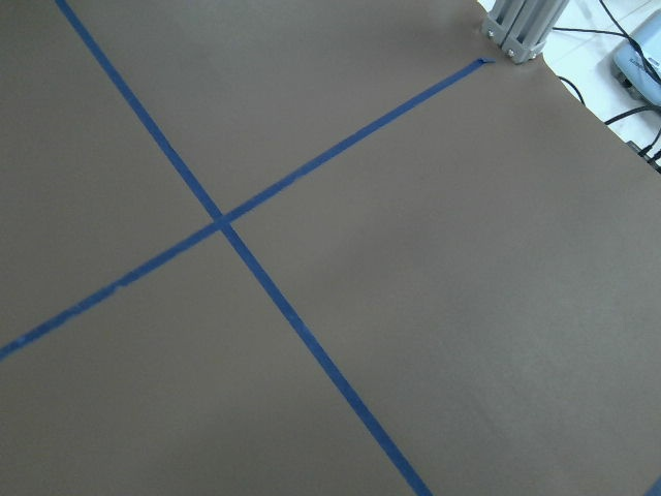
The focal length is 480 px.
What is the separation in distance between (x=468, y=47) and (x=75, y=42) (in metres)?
0.43

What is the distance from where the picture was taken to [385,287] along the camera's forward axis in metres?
0.43

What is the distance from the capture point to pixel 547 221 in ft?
1.53

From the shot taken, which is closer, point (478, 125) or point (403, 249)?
point (403, 249)

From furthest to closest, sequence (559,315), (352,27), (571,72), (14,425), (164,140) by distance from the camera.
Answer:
(571,72) > (352,27) > (164,140) > (559,315) > (14,425)

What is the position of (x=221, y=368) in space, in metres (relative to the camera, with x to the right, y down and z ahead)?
(-0.089, 0.099, 0.386)

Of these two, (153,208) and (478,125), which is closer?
(153,208)

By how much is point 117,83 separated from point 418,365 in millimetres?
405

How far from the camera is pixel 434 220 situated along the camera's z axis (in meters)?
0.46

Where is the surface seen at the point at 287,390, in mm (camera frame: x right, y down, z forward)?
(-35, 116, 384)

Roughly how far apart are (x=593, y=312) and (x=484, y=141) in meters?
0.20

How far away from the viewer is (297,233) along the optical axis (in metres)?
0.44

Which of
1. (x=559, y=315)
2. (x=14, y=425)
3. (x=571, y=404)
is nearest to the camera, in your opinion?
(x=14, y=425)

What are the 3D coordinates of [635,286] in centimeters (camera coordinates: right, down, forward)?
(28.5, 3.8, 44.7)

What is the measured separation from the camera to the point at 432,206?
18.19 inches

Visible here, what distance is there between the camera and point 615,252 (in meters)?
0.46

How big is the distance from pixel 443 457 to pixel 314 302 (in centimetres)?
16.1

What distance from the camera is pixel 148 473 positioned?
0.35m

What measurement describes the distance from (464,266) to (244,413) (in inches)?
9.11

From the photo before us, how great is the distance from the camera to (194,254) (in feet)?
1.38

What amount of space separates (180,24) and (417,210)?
332 mm

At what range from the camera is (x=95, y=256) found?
414 millimetres

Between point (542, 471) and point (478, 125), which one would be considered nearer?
point (542, 471)
